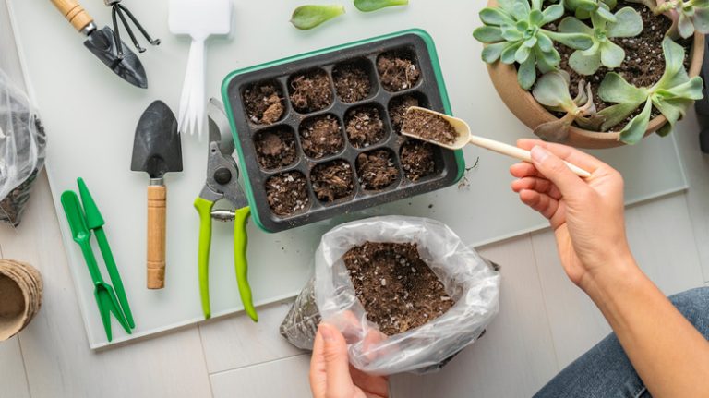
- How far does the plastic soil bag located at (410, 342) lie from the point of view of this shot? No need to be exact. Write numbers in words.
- Seventy-one centimetres
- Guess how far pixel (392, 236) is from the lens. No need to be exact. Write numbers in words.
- Seventy-five centimetres
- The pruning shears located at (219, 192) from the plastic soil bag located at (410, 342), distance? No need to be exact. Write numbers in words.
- Twenty-two centimetres
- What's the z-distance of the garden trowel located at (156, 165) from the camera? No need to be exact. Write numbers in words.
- Seventy-eight centimetres
